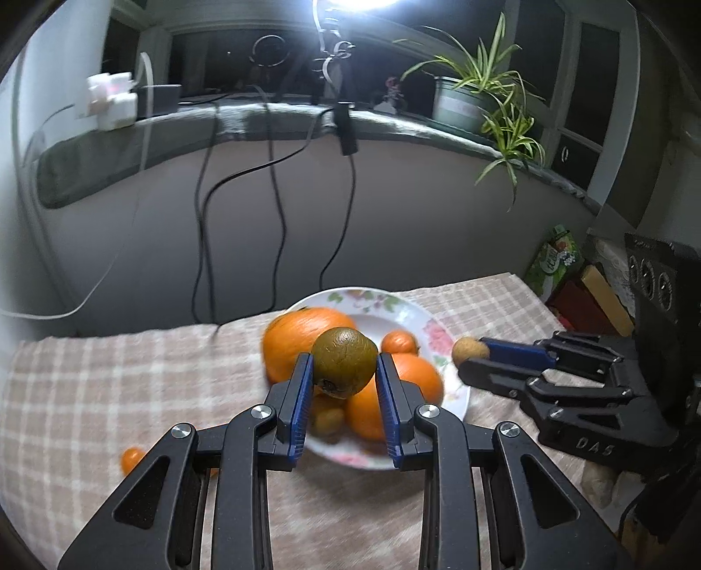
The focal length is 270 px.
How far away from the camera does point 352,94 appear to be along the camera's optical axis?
33.5 cm

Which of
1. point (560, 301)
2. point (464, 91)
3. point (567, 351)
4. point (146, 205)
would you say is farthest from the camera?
point (560, 301)

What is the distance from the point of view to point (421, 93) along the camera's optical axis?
0.862 m

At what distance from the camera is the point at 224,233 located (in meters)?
0.336

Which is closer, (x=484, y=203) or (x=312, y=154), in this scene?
(x=312, y=154)

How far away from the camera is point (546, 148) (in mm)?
1319

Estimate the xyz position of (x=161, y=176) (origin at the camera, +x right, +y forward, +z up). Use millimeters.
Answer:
(-224, 250, 140)

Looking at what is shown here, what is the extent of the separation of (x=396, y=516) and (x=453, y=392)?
0.378 feet

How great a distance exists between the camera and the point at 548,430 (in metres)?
0.082

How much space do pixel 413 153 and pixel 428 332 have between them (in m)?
0.264

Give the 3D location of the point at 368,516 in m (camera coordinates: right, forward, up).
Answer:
(0.017, 0.145, -0.162)

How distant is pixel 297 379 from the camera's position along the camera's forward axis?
0.320 ft

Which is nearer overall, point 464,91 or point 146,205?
point 146,205

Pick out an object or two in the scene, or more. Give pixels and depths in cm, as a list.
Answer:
- green kiwi [345,362]: 11.0 cm

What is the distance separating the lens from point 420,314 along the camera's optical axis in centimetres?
26.8

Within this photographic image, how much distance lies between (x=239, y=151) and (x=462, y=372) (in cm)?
31.4

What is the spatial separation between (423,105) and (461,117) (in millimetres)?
694

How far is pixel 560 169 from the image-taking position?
1.394 meters
